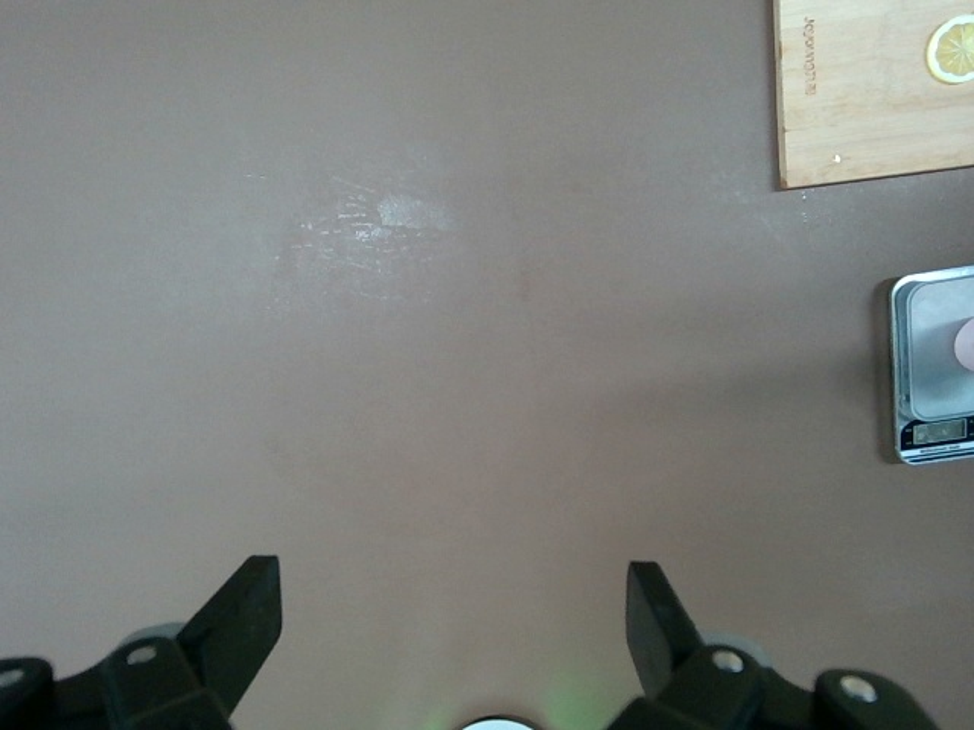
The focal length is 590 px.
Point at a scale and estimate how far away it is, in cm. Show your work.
Pixel: (932, 304)
Endpoints: (932, 272), (932, 461)
Span in the image = 461 - 272 = 189 px
True span ≈ 20.2 cm
Distance = focal length × true span / span in the image = 590 × 20.2 / 189 = 63.1 cm
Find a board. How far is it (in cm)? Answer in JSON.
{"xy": [863, 110], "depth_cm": 57.2}
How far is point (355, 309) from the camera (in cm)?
62.8
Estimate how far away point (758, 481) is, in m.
0.654
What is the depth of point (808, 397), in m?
0.636
